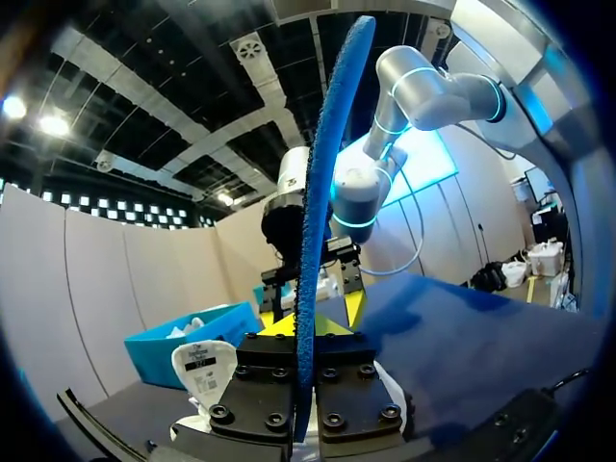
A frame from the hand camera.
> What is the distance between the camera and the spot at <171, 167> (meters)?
4.489
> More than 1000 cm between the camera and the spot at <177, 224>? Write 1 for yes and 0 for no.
0
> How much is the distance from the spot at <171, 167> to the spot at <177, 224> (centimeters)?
187.6
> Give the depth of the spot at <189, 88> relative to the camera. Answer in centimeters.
271.1
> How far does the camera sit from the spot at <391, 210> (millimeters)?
2005
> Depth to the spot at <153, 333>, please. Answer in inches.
18.4
